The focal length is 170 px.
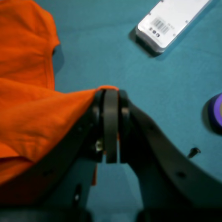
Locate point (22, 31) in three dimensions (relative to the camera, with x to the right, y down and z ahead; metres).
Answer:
(-0.117, -0.104, 0.224)

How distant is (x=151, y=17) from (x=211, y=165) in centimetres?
20.3

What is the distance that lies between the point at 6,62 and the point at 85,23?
119mm

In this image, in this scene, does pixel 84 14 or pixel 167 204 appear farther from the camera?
pixel 84 14

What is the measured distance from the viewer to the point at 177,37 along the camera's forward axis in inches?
8.88

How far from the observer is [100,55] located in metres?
0.229

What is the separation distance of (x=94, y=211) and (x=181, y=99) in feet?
0.604

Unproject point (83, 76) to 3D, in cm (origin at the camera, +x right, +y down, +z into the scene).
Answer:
(-3.6, -4.6, 22.8)

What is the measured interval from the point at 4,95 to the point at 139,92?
0.529 feet

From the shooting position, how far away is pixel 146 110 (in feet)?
0.725

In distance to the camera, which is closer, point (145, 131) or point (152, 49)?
point (145, 131)

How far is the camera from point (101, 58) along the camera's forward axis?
22.9 centimetres

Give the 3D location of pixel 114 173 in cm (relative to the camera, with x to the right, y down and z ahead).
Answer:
(0.5, 8.2, 21.9)

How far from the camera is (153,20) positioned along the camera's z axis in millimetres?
212

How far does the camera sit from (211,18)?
22.5cm

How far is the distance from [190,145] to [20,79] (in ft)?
0.794

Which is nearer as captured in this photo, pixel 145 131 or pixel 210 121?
pixel 145 131

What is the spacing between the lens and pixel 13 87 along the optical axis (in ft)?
0.625

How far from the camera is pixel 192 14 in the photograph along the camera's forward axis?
20.9 cm

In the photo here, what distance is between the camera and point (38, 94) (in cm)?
18.8

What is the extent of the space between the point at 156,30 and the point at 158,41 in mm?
14
